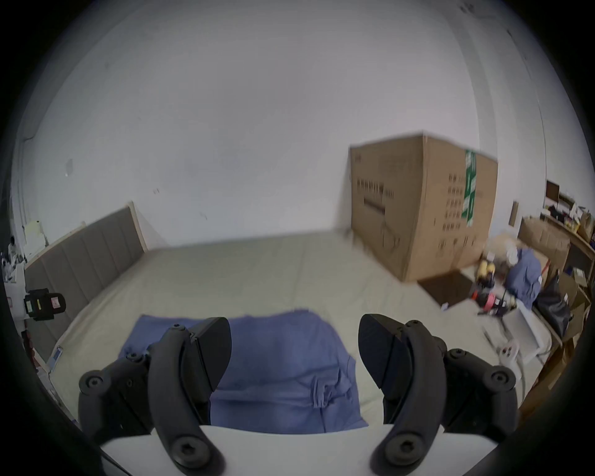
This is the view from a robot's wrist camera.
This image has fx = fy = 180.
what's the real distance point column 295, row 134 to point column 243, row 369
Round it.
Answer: 104 cm
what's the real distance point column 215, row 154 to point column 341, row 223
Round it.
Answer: 88 cm
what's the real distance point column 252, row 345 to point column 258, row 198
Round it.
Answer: 80 cm
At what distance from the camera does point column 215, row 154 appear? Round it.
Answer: 87 cm
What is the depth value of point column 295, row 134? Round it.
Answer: 87 cm
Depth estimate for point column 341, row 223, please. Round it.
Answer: 111 cm
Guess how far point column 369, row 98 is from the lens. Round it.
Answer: 79 cm
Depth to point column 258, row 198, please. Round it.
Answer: 100 cm
